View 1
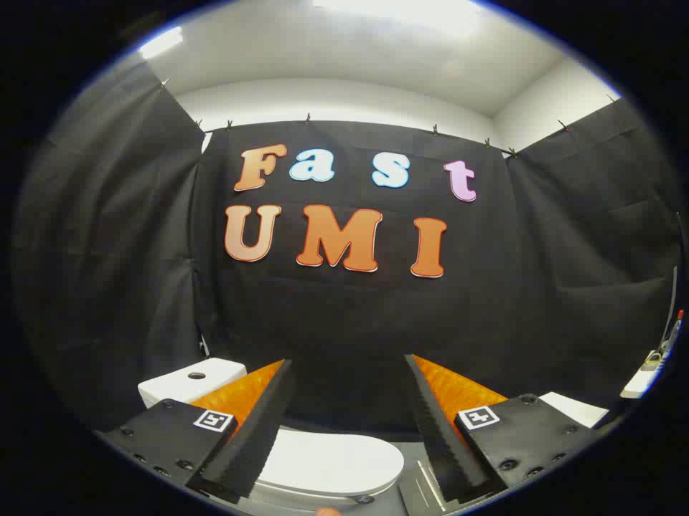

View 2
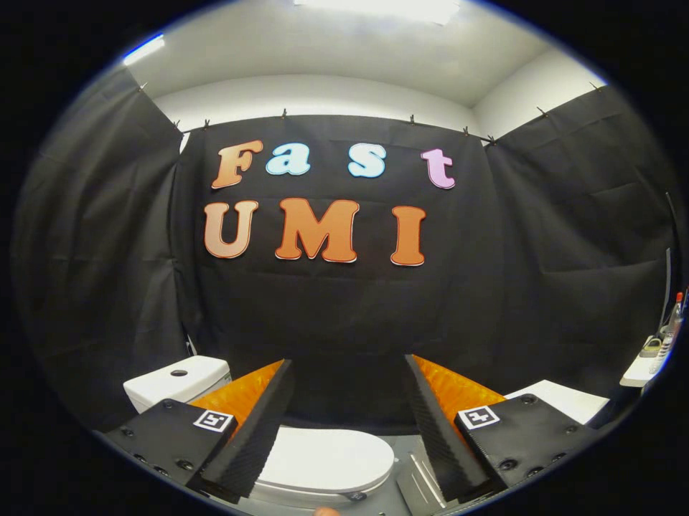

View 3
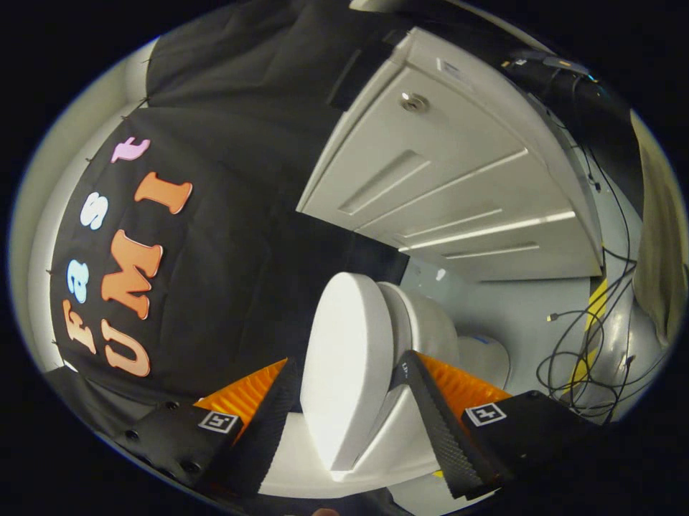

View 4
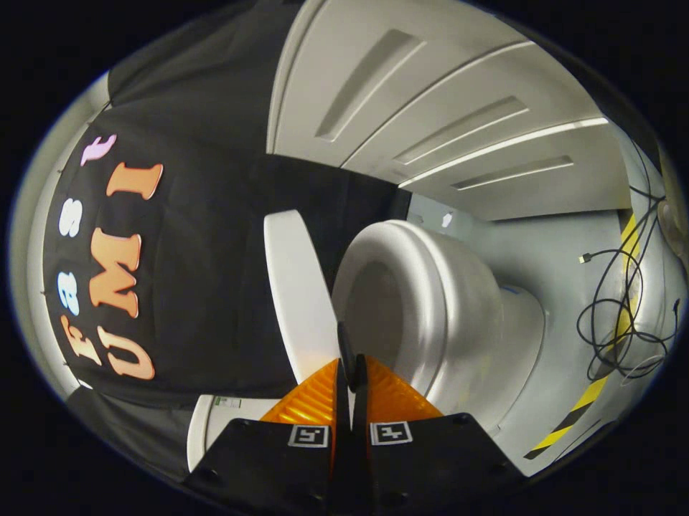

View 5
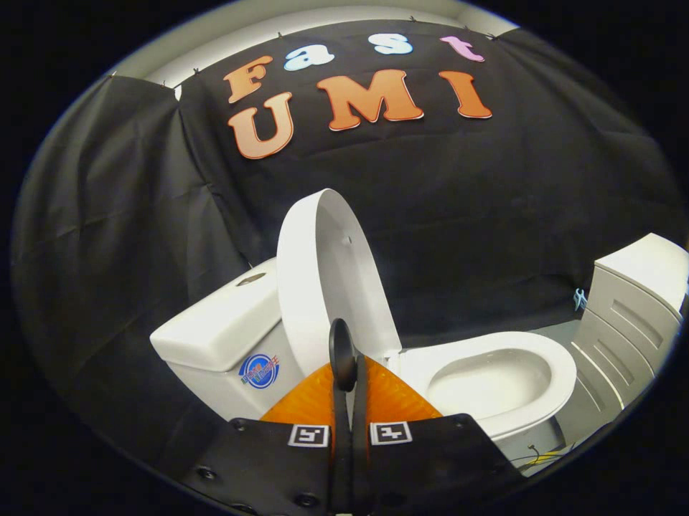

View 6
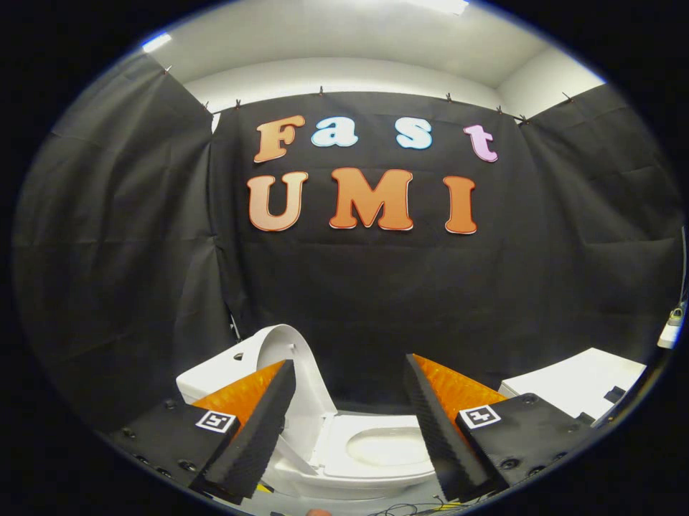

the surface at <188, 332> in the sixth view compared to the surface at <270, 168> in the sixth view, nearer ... surface at <188, 332> in the sixth view
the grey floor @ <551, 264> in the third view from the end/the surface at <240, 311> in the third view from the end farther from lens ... surface at <240, 311> in the third view from the end
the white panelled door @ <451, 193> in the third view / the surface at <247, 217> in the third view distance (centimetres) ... 98.5
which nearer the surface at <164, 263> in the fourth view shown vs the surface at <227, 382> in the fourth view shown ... surface at <164, 263> in the fourth view shown
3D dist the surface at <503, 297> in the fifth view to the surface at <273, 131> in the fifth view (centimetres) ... 144.4
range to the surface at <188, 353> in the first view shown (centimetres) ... 104.6
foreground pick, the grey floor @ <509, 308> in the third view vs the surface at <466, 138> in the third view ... surface at <466, 138> in the third view
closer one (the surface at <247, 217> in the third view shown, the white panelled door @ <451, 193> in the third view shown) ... white panelled door @ <451, 193> in the third view shown
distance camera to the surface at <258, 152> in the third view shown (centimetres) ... 105.4
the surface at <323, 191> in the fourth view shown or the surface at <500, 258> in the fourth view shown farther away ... surface at <323, 191> in the fourth view shown
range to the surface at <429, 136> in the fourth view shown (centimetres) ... 25.2
